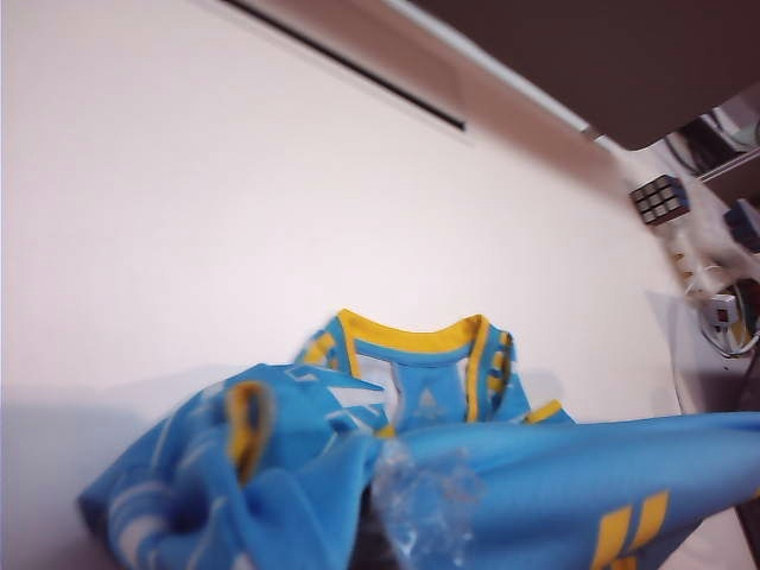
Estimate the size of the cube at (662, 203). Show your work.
True span ≈ 7.3 cm
Edge pixels: (651, 180), (671, 220)
Span in pixels = √((671 - 651)² + (220 - 180)²) = 45 px
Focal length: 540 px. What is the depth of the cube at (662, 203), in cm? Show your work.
Depth = focal length · true span / span in pixels = 540 · 7.3 / 45 = 87.6 cm
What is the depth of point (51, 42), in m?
0.309
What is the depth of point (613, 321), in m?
0.658
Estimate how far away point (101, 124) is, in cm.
30.9
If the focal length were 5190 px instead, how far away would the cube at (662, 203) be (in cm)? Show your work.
Depth = focal length · true span / span in pixels = 5190 · 7.3 / 45 = 841.9 cm
